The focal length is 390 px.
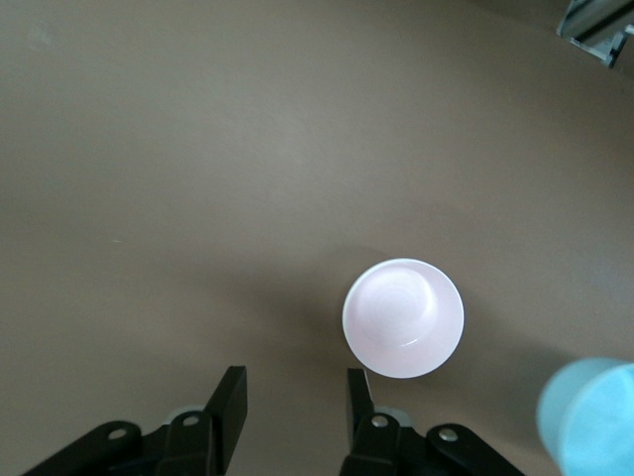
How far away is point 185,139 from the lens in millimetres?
401

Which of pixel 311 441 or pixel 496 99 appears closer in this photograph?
pixel 496 99

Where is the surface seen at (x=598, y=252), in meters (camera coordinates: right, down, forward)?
(0.309, 0.011, 0.421)

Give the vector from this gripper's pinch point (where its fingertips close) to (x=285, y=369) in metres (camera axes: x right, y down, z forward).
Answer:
(-0.028, 0.078, 0.260)

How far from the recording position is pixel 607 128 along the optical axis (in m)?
0.409

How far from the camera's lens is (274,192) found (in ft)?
1.339

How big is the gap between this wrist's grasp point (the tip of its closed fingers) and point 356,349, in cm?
24.0

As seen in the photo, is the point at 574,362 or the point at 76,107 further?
the point at 574,362

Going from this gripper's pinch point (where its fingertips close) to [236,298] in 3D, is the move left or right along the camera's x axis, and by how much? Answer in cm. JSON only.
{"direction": "left", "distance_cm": 8.1}

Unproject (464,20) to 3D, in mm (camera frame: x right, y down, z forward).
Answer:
(150, -231, 396)

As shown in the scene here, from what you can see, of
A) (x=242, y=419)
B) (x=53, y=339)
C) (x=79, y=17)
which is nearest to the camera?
(x=242, y=419)

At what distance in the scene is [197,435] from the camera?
10.8cm

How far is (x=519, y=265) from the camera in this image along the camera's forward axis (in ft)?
1.381

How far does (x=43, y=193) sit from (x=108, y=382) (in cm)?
21.5

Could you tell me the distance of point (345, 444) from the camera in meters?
0.433

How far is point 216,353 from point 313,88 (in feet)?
0.993

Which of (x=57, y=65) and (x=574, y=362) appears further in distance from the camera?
(x=574, y=362)

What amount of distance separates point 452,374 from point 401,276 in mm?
131

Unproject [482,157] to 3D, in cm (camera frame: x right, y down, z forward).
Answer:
(17.4, -9.1, 41.0)

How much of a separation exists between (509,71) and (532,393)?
35.6 centimetres

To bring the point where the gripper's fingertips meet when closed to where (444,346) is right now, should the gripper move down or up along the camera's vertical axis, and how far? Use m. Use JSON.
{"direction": "down", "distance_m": 0.048}

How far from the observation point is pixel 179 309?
41.6cm

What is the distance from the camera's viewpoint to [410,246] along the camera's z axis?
1.364 ft

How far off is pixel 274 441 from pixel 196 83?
1.308 ft

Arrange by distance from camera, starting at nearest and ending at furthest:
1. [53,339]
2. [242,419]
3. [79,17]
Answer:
[242,419] → [79,17] → [53,339]

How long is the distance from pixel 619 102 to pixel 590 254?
0.164 meters

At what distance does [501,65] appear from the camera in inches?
15.78
